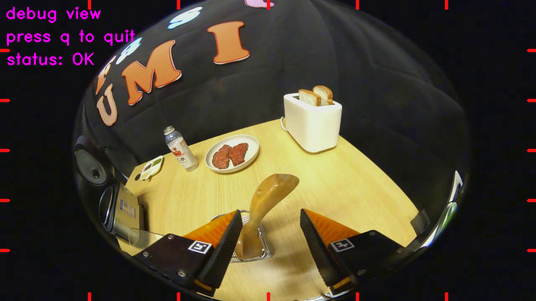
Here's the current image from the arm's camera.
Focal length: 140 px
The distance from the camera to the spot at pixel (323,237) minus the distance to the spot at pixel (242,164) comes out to -28.4cm.
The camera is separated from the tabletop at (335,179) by 29.2cm.
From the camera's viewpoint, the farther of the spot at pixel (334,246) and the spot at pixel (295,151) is the spot at pixel (295,151).
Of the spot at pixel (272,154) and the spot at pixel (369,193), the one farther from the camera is the spot at pixel (272,154).
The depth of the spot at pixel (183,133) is 56.6cm.
